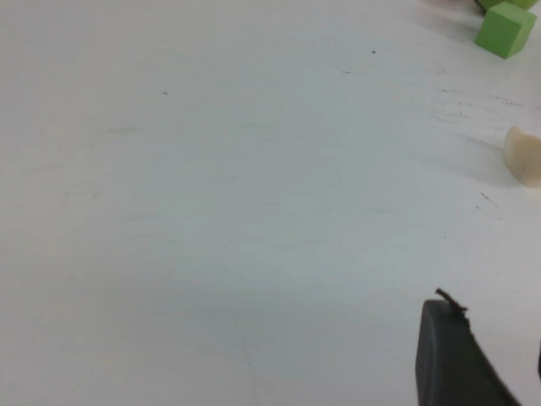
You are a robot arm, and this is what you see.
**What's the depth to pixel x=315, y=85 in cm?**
39 centimetres

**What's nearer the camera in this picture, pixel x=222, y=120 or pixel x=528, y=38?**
pixel x=222, y=120

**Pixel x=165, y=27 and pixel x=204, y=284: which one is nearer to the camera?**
pixel x=204, y=284

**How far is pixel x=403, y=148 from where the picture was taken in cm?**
34 centimetres

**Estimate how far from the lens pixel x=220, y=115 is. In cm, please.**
35 centimetres

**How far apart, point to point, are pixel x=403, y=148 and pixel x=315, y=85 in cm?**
9 centimetres

